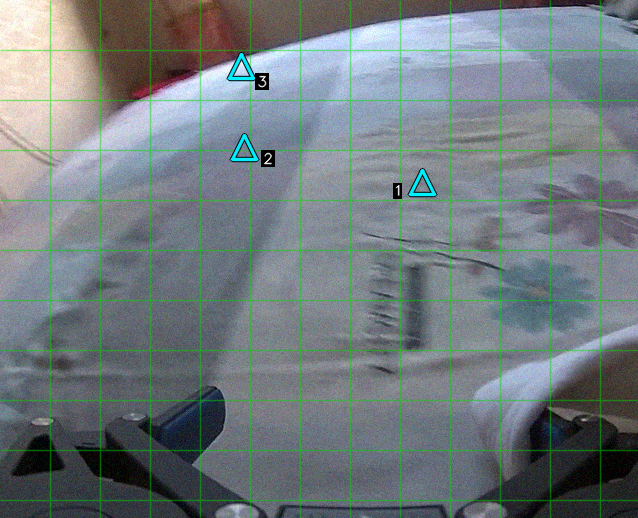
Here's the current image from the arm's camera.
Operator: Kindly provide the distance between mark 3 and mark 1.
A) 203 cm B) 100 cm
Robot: B
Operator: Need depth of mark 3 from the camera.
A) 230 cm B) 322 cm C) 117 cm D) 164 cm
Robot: C
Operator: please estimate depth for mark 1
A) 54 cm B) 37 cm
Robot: B
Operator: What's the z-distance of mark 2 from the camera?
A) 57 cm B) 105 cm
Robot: A
